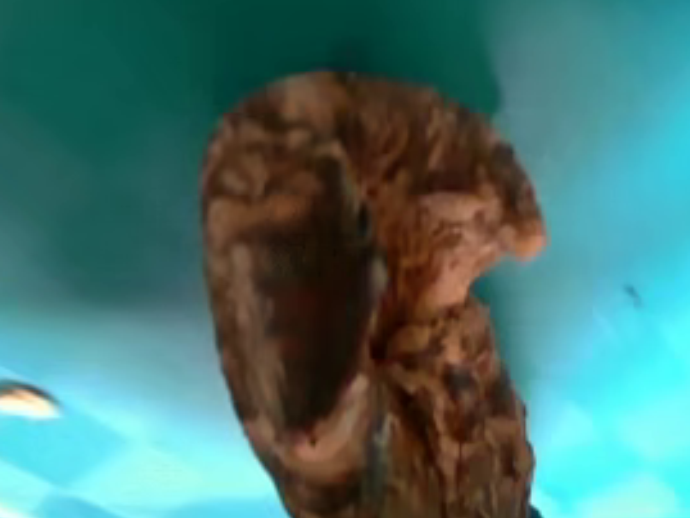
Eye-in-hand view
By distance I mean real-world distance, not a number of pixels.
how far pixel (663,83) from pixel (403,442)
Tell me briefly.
Going straight from pixel (663,83) to pixel (403,442) covers 38 millimetres.
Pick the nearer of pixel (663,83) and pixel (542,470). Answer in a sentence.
Between pixel (663,83) and pixel (542,470), the one closer to the camera is pixel (663,83).
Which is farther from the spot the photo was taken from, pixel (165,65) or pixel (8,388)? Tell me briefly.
For pixel (165,65) versus pixel (8,388), the deeper object is pixel (8,388).
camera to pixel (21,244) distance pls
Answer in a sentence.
The estimated depth of pixel (21,244) from the camera is 74 millimetres.
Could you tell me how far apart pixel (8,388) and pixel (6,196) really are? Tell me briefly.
Pixel (8,388) and pixel (6,196) sit about 24 millimetres from each other.
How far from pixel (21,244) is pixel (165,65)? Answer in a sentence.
The real-world distance between pixel (165,65) and pixel (21,244) is approximately 22 millimetres.
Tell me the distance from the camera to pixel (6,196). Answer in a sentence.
In this image, the depth of pixel (6,196) is roughly 70 millimetres.
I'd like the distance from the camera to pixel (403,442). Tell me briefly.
The picture puts pixel (403,442) at a depth of 72 millimetres.
